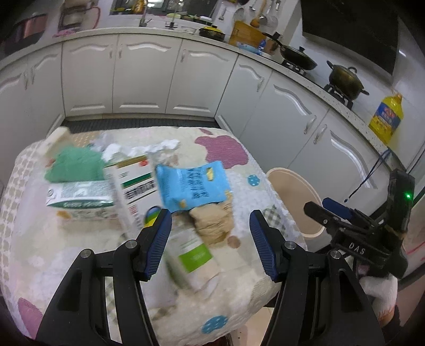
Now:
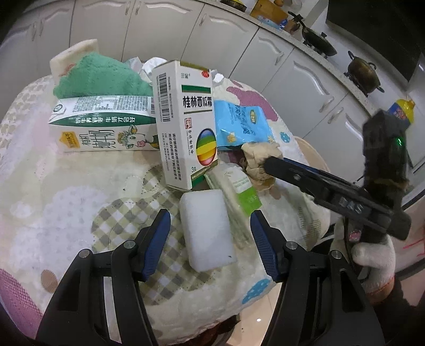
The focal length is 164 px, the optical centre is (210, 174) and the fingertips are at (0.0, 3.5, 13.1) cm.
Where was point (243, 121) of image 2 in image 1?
[197, 184]
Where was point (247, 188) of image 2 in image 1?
[194, 248]
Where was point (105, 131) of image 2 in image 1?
[85, 211]
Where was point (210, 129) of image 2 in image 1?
[156, 206]
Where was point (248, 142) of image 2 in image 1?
[197, 206]
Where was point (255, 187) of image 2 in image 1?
[208, 243]
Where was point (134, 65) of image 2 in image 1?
[104, 139]
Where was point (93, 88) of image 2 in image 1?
[72, 176]
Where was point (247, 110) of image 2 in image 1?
[204, 170]
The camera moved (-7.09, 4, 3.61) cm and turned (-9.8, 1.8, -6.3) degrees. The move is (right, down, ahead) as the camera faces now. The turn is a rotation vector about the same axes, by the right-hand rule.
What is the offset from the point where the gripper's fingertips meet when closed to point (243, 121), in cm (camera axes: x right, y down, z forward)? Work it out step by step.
In image 1: (197, 184)
Lens distortion: small
Corrected for the turn = (197, 184) rotated by (9.8, -1.8, 6.3) degrees = (192, 154)
Shift in x = 192 - 243 = -51 px
Pixels from centre = 192 - 210 = -18 px
Depth = (focal length * move right - pixels from centre * move ahead) / shift = (164 * (-7.09) - (-18) * 3.61) / (-51) = (-1162.76 - (-64.98)) / (-51) = -1097.78 / (-51) = 21.5 cm
Right of the camera ~ 4.6 cm
Down from the camera ~ -7.3 cm
Offset = (right, down, depth) - fingertips = (4.6, -7.3, 21.5) - (0.0, 3.5, 13.1) = (4.6, -10.8, 8.4) cm
Between the fingers? no
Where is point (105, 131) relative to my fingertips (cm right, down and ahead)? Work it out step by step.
In image 1: (85, 211)
Lens distortion: too large to triangulate
Depth ~ 12.3 cm
Right of the camera ~ -9.5 cm
Down from the camera ~ -3.9 cm
Offset = (right, down, depth) - fingertips = (-9.5, -3.9, 12.3) - (0.0, 3.5, 13.1) = (-9.5, -7.4, -0.8) cm
Between the fingers? no
